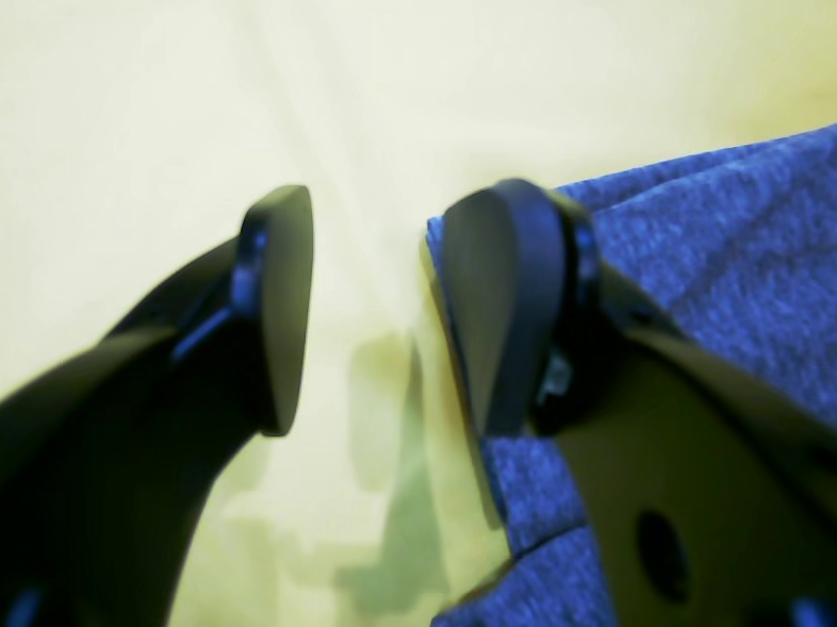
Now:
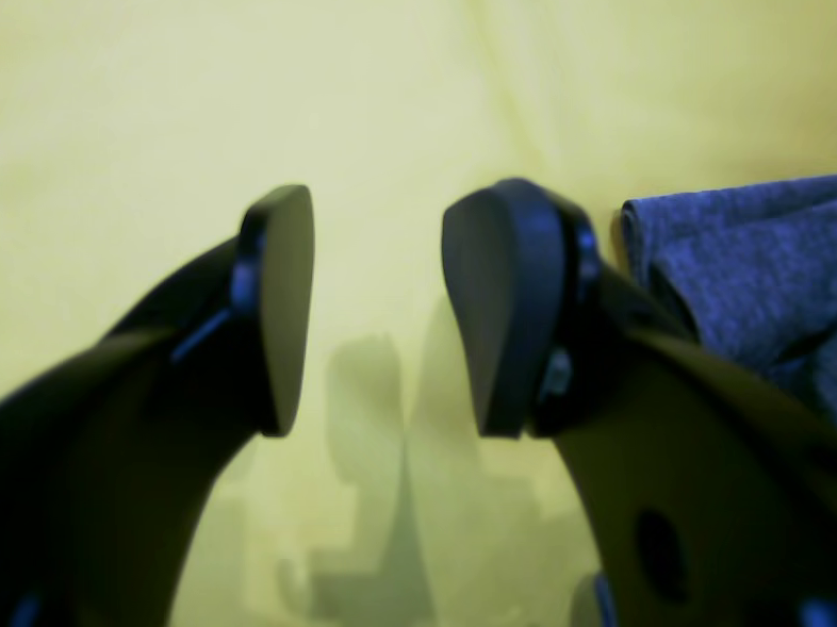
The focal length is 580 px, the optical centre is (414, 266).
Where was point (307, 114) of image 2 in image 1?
[93, 171]
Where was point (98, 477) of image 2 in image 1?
on the gripper
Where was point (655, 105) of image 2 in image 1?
[451, 120]
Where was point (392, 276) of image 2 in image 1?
hidden
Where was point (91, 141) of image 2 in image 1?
out of view
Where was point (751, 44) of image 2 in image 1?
[539, 46]
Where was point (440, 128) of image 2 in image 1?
[233, 168]
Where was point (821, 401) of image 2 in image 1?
hidden
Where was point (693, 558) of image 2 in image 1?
on the gripper
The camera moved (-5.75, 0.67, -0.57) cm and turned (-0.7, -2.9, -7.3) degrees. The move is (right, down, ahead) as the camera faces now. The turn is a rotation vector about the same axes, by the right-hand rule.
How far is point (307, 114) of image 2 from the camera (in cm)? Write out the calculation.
Same point in image 1: (93, 171)
Lens distortion: small
Corrected for the turn = (93, 171) rotated by (0.7, 2.9, 7.3) degrees = (144, 129)
Disparity in x = 144 − 307 = -163 px
Pixels from centre = 144 − 414 = -270 px
Depth = (focal length × move right − pixels from centre × move ahead) ÷ disparity = (580 × (-5.75) − (-270) × (-0.57)) ÷ (-163) = (-3335 − 153.9) ÷ (-163) = -3488.9 ÷ (-163) = 21.4 cm
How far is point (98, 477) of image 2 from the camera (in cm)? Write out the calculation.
Same point in image 1: it moves with the camera, so can't triangulate
Estimated depth ≈ 6.4 cm
